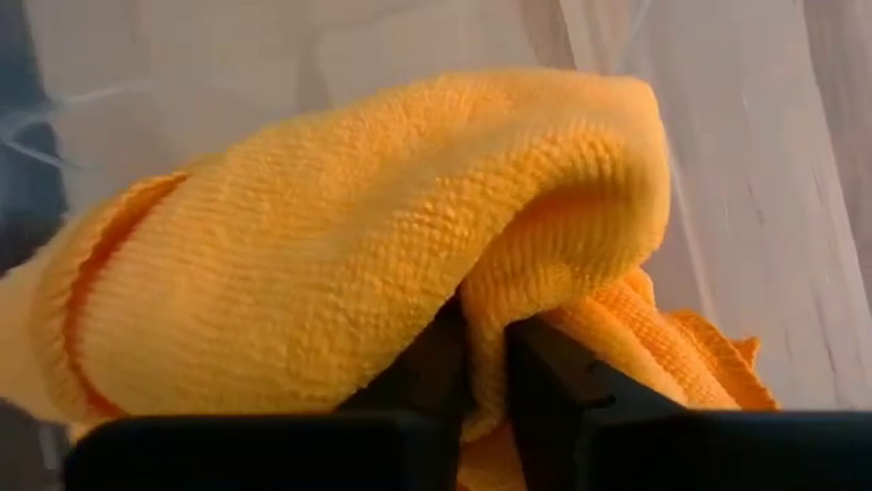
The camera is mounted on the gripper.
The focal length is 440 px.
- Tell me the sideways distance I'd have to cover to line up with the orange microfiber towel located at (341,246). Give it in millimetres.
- 28 mm left
